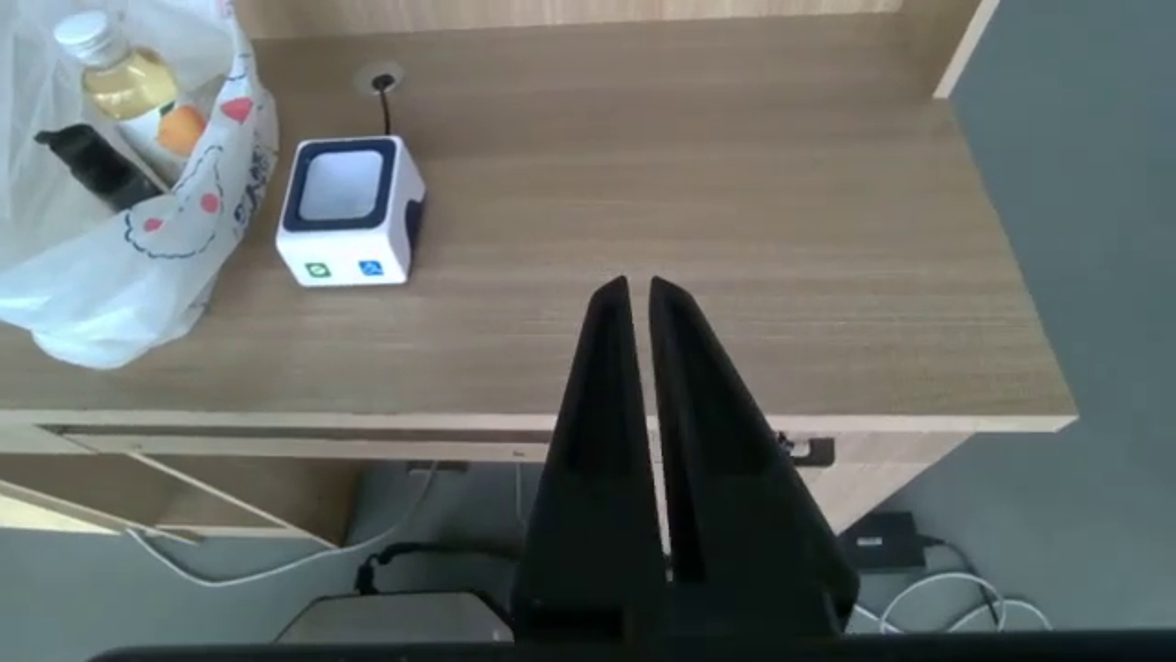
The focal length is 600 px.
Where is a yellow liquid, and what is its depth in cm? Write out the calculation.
Position in the image: (129, 89)
Edges: (96, 101), (167, 67)
Apparent size = sqrt((167 - 96)**2 + (101 - 67)**2) = 79 px
Physical size ~ 5.6 cm
Depth = focal length * physical size / apparent size = 600 * 5.6 / 79 = 42.5 cm
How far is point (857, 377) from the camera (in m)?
0.427
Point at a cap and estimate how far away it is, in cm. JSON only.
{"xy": [87, 34], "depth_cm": 43.1}
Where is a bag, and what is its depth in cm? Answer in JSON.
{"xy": [107, 276], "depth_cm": 39.9}
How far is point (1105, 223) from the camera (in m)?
1.364
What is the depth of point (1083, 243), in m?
1.333
